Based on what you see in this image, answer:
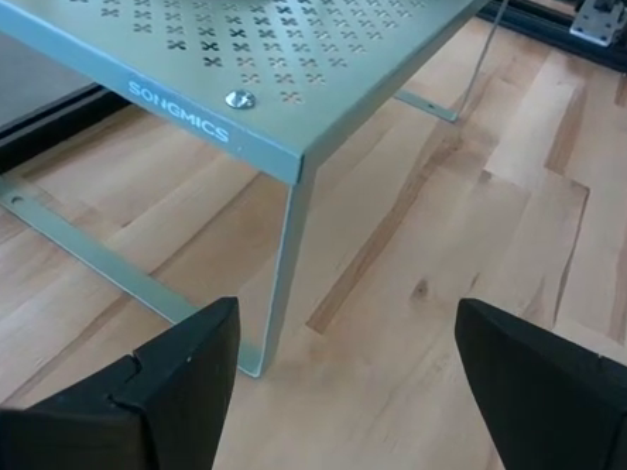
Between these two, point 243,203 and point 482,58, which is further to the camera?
point 482,58

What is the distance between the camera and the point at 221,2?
189 mm

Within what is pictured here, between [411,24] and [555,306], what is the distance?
0.694 feet

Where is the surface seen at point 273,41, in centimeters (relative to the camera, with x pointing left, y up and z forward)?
(1.5, 7.3, 17.1)

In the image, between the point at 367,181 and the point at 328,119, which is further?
the point at 367,181

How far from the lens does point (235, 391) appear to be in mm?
235

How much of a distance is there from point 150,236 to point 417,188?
0.20 metres

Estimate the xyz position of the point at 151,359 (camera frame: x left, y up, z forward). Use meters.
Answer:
(0.026, -0.020, 0.073)

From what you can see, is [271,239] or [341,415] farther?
[271,239]

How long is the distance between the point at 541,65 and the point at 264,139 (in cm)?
53.9

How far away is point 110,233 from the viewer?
28.9 cm

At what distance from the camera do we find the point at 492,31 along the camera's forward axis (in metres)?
0.56

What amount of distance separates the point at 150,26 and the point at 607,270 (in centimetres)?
34.0

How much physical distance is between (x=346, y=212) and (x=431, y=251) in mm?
66

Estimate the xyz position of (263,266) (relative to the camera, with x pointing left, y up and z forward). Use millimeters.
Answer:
(32, -20, 291)

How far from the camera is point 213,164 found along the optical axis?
0.35 meters

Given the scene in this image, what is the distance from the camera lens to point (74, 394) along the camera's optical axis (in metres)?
0.06

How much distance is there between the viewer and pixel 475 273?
315 millimetres

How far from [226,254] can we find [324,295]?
0.07m

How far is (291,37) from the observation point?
0.578ft

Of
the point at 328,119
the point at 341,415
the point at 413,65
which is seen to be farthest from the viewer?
the point at 341,415

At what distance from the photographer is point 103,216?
29.6 cm

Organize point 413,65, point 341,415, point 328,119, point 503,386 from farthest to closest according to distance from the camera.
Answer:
point 341,415
point 413,65
point 328,119
point 503,386
